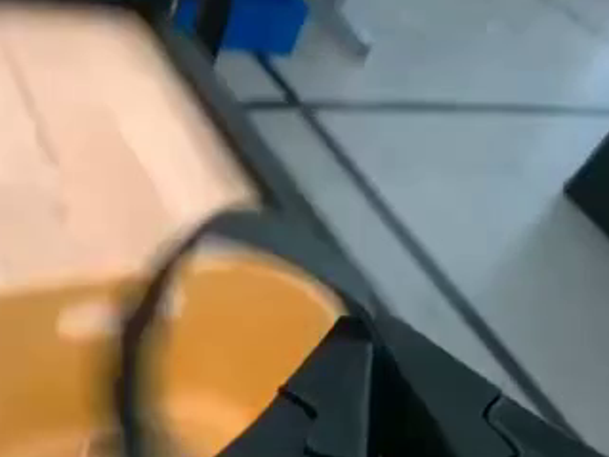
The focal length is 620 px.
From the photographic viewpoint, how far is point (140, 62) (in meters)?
0.474

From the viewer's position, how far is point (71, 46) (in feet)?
1.503

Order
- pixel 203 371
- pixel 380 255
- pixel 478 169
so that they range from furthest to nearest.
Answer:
pixel 478 169
pixel 380 255
pixel 203 371

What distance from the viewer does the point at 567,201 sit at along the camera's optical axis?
2484 mm

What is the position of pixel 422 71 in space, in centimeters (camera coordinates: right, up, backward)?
(56.2, 74.0, -293.8)

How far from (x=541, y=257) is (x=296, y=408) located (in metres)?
2.204

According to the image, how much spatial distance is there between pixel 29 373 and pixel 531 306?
6.094 feet

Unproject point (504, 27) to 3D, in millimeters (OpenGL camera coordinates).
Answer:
(1262, 1259, -3893)

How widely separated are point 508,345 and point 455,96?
147.1cm

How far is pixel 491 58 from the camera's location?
133.85 inches

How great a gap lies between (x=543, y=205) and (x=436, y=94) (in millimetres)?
742

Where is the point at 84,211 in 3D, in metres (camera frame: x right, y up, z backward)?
(-0.121, 0.009, -0.342)

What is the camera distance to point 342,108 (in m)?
2.392

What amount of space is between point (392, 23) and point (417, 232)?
1.701 meters

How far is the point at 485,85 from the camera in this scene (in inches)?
121.44

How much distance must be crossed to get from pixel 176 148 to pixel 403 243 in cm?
153.8

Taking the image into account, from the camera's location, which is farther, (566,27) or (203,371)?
(566,27)

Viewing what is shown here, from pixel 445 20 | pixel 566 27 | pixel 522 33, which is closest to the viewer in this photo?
pixel 445 20

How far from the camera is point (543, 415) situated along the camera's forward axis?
1567mm

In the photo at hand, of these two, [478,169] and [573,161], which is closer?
[478,169]

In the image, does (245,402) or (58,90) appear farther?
(58,90)

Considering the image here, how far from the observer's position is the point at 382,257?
1.816 meters

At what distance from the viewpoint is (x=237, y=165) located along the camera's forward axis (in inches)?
16.59
